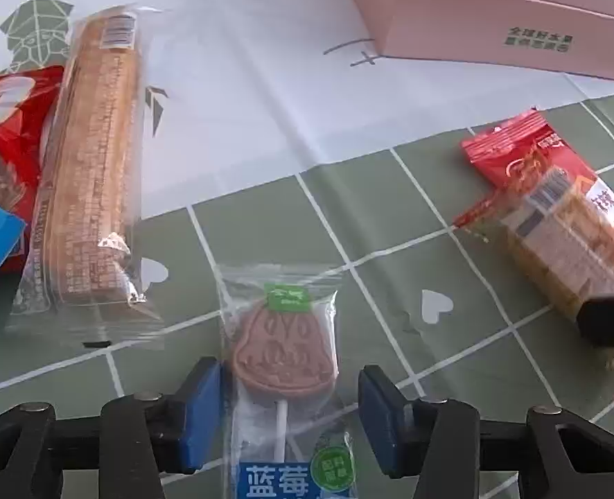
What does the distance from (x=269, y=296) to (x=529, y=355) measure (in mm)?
104

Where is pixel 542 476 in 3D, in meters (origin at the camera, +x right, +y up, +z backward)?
(0.038, -0.036, -0.072)

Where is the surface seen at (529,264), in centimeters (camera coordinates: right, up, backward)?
(9.1, -0.6, -19.9)

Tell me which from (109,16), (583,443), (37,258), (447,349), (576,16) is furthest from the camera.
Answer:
(576,16)

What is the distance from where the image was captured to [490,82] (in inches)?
11.02

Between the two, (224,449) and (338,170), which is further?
(338,170)

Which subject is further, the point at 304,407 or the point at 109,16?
the point at 109,16

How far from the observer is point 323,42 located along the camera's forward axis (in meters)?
0.28

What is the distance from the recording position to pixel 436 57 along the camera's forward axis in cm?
28.1

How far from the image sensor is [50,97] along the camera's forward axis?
21.5cm

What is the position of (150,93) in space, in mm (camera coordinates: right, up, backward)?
(-77, 78, -242)

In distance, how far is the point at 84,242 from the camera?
15.7cm

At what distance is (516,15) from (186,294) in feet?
0.77

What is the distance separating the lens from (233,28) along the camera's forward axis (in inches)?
10.99

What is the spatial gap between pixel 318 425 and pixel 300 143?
0.13 m

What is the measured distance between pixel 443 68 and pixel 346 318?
171 mm

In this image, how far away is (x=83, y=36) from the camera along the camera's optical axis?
21.7cm

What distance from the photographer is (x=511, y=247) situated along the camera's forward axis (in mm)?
204

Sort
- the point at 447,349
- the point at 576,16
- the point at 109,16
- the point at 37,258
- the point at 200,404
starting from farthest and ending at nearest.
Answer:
the point at 576,16 → the point at 109,16 → the point at 447,349 → the point at 37,258 → the point at 200,404

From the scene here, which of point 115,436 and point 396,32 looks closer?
point 115,436

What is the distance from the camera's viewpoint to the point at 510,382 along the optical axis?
18.2cm

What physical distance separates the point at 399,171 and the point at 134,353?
0.14 metres

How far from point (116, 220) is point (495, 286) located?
14.9 cm
